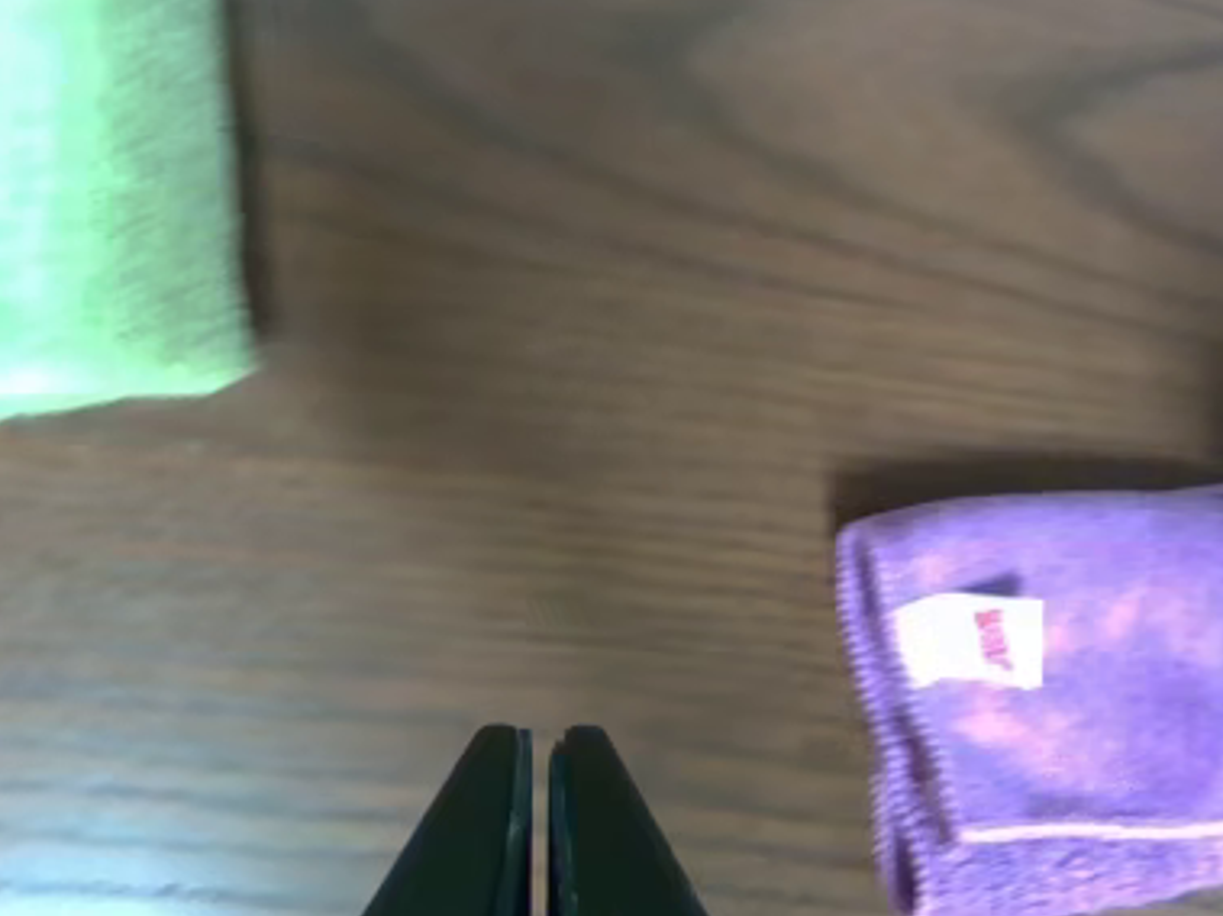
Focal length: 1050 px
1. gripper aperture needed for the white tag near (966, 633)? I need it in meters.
0.020 meters
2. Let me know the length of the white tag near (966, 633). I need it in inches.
1.5 inches
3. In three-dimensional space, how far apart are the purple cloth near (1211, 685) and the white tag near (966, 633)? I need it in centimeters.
6.9 centimeters
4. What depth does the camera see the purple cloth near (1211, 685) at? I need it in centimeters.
26.4 centimeters
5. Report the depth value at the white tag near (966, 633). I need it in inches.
10.1 inches
